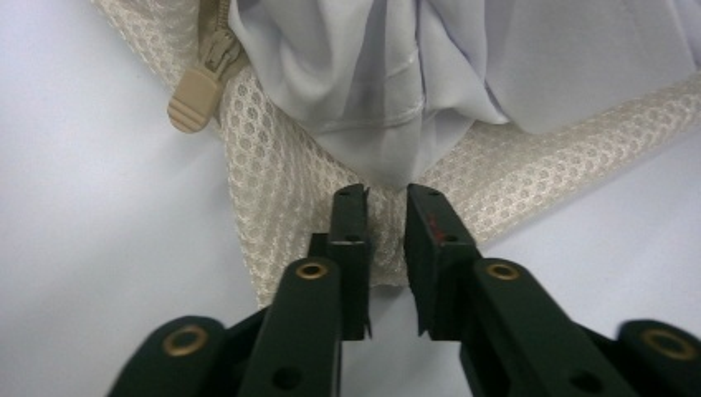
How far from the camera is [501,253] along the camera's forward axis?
0.334ft

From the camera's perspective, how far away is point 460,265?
0.068 m

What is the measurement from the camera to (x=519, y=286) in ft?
0.194

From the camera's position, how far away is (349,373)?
104 millimetres

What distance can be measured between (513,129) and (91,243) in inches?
5.35

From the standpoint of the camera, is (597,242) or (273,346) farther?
(597,242)

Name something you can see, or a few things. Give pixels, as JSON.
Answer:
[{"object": "mesh bag", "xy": [273, 166]}]

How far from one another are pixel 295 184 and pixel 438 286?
0.044 metres

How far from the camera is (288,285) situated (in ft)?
0.204

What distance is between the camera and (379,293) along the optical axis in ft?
0.339

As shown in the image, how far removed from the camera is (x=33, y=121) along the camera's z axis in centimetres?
12.3

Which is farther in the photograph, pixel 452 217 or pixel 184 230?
pixel 184 230

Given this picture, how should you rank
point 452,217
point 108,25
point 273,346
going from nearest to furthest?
point 273,346 → point 452,217 → point 108,25

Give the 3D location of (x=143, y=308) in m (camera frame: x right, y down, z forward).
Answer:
(-0.063, 0.034, 0.108)

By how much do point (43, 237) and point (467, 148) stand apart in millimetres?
136

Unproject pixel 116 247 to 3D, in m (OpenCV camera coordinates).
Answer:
(-0.074, 0.016, 0.113)

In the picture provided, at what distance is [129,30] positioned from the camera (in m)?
0.097

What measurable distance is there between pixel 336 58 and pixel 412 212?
0.038 metres
